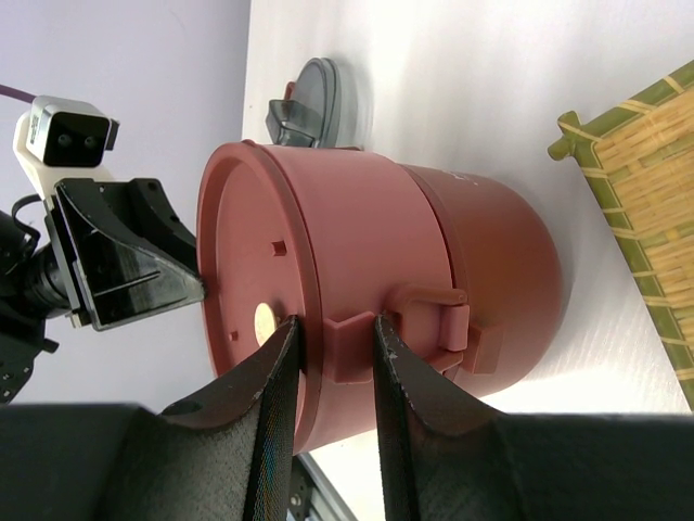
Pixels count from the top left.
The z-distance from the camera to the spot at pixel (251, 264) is 0.208 metres.
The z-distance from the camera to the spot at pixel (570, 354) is 0.237 metres.
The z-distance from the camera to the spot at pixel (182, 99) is 0.680 metres.
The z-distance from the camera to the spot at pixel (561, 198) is 0.239 metres.
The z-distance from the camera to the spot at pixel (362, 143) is 0.402 metres.
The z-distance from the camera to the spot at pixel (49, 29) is 0.569 metres.
